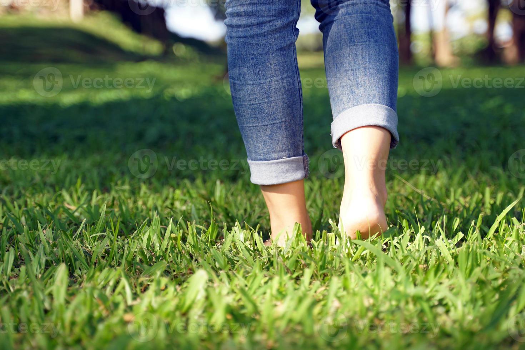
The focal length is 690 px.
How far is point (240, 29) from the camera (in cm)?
127.1
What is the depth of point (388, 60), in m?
1.305
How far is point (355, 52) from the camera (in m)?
1.300
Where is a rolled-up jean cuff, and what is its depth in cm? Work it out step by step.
Location: (365, 120)
Edge pixels: (331, 125), (397, 118)
Span in the image = sqrt((397 - 331)^2 + (125 - 118)^2) = 66 px
Actual span ≈ 12.0 cm
Depth = focal length * actual span / span in the image = 690 * 12.0 / 66 = 125.5 cm
